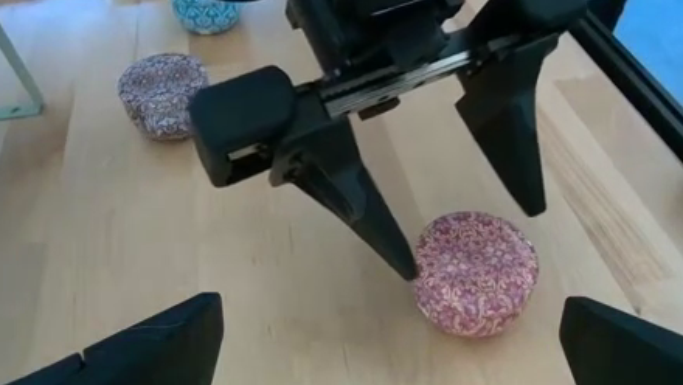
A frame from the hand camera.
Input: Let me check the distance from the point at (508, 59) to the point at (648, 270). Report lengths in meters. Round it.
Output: Roughly 0.16 meters.
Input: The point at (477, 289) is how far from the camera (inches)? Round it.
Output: It's about 10 inches away.
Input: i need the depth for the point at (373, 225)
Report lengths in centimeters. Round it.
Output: Depth: 22 centimeters.
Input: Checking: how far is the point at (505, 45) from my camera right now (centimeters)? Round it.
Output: The depth is 24 centimeters.
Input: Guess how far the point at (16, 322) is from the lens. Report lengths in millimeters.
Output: The camera is 281 millimeters from the point at (16, 322).
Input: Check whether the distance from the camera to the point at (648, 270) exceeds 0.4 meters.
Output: No.
